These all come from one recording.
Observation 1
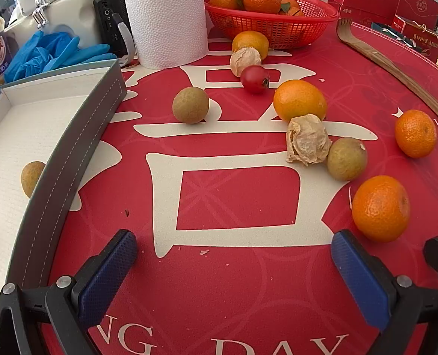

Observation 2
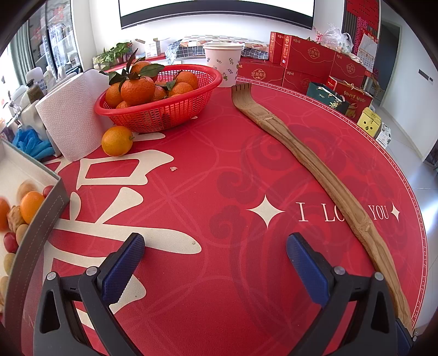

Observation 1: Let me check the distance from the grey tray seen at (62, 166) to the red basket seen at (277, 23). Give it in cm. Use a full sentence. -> The grey tray seen at (62, 166) and the red basket seen at (277, 23) sit about 21.4 cm from each other.
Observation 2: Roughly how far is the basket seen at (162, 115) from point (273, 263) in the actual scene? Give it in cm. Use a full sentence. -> The real-world distance between the basket seen at (162, 115) and point (273, 263) is approximately 16.5 cm.
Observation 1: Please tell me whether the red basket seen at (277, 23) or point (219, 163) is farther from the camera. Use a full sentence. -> Looking at the red basket seen at (277, 23) and point (219, 163), the one further back is the red basket seen at (277, 23).
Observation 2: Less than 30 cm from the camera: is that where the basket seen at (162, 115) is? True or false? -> true
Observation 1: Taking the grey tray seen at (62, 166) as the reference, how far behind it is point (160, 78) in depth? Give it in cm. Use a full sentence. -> The depth gap between the grey tray seen at (62, 166) and the farther point (160, 78) is 8.3 cm.
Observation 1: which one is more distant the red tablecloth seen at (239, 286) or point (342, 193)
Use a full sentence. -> Of the two, the red tablecloth seen at (239, 286) and point (342, 193), the farther is point (342, 193).
